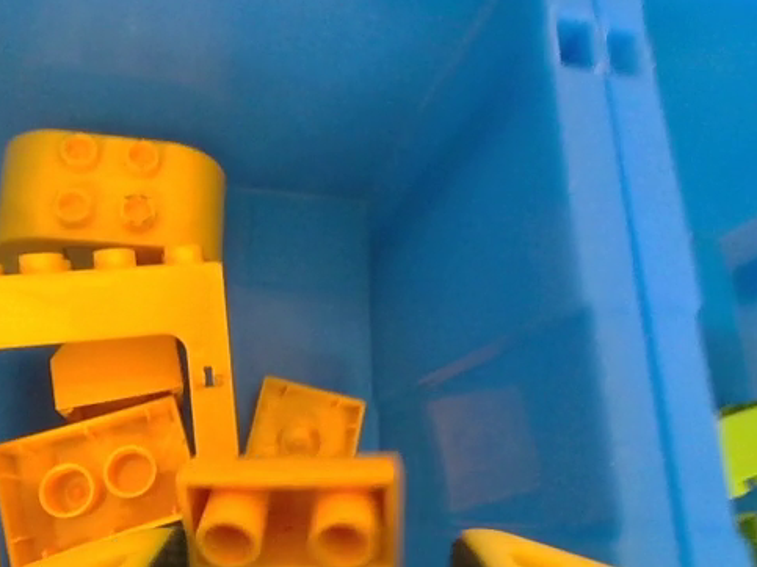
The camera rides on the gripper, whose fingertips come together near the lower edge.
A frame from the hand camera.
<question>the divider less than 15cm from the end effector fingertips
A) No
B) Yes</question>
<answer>B</answer>
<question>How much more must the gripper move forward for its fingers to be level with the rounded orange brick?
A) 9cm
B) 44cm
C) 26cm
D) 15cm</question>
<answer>A</answer>
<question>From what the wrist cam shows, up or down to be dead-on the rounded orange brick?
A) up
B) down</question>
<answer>A</answer>
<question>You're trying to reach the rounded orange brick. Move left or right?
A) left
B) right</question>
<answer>A</answer>
